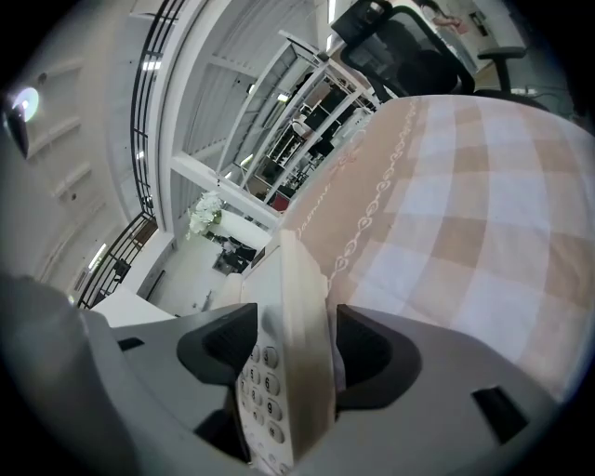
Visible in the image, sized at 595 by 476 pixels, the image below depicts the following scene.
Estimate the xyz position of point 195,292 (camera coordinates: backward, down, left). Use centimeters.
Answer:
(-381.3, 184.0, 326.9)

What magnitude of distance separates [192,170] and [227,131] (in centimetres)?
233.4

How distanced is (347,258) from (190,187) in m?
4.358

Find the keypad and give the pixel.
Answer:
[264,391]

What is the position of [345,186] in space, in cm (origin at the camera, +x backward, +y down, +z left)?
(-22.2, -8.4, -8.3)

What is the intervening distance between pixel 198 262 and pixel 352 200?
549.8 centimetres

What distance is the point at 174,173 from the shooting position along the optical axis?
1873mm

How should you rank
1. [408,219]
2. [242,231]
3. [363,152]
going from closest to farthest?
[408,219]
[363,152]
[242,231]

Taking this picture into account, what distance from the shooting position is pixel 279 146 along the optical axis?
584.5 cm

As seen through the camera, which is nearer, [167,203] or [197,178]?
[197,178]

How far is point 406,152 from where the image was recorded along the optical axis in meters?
0.127

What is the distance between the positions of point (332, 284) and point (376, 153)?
206mm

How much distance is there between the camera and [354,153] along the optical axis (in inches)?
9.99

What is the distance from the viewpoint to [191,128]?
1.785 meters

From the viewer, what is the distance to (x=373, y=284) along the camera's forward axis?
99 millimetres

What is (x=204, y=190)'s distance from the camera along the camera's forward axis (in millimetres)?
4194

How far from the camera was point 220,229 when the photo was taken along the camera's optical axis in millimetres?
403

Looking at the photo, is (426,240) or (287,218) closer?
(426,240)
